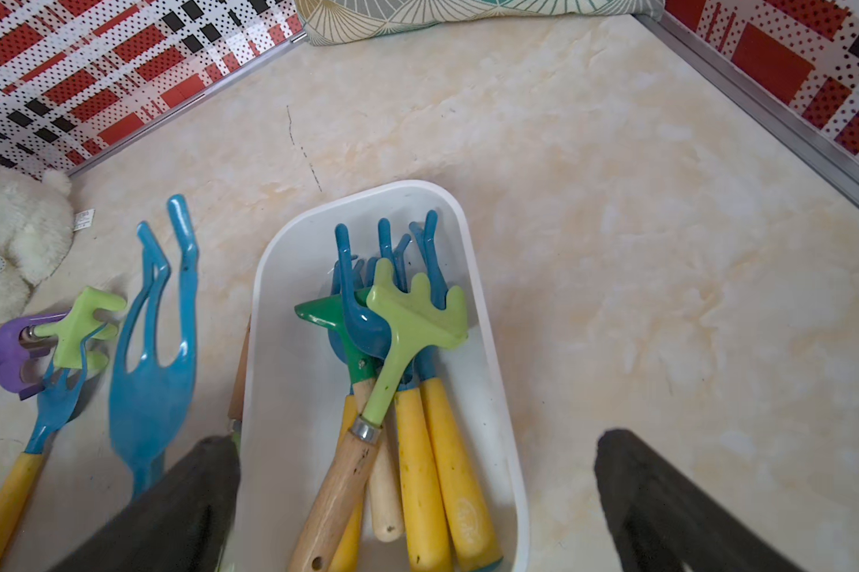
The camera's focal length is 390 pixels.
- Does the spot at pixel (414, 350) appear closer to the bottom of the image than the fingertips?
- No.
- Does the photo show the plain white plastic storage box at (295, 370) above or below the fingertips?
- Above.
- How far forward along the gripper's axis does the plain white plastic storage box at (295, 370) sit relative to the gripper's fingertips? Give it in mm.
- 160 millimeters.
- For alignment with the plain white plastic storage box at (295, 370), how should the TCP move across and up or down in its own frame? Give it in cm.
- 9.1 centimeters to the left, 12.4 centimeters down.
